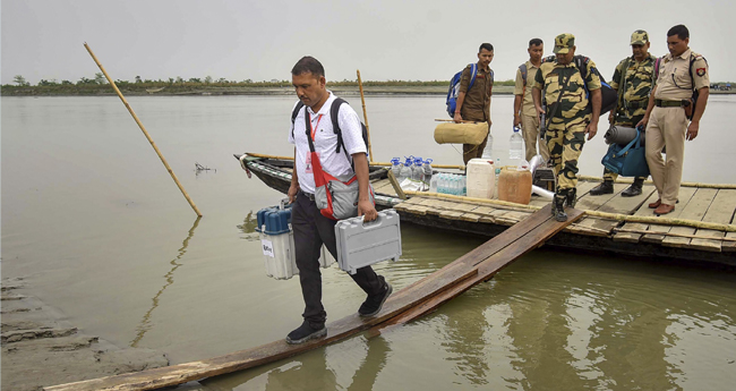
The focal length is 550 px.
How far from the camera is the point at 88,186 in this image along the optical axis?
12.7 m

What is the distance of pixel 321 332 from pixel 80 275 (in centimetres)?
397

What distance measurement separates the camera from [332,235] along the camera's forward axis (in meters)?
3.70

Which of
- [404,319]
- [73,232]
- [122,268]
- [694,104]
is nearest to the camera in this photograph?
[404,319]

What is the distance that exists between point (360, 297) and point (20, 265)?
15.2 ft

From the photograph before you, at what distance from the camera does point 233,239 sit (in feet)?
26.3

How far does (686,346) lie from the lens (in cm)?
416

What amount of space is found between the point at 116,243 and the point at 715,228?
7466 mm

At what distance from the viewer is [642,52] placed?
6621 millimetres

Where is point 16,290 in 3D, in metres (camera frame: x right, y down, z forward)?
(-3.91, 1.06, 6.08)

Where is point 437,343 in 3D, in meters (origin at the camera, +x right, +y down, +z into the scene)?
(0.54, 1.16, 4.27)

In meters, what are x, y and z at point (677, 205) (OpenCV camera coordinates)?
(3.62, 0.12, 6.39)

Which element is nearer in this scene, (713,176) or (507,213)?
(507,213)

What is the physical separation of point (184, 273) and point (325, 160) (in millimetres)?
3804

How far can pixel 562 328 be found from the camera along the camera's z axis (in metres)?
4.52

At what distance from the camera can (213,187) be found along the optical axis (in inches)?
491

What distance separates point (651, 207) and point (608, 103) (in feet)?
4.34

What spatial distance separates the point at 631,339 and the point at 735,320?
1.05 meters

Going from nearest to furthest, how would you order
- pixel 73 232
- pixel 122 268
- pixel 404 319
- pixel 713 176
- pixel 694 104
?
pixel 404 319
pixel 694 104
pixel 122 268
pixel 73 232
pixel 713 176

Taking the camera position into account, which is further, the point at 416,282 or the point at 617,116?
the point at 617,116

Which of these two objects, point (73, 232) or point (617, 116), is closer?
point (617, 116)

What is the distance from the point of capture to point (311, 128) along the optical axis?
3576 mm

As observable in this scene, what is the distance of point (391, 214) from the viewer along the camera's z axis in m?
3.80
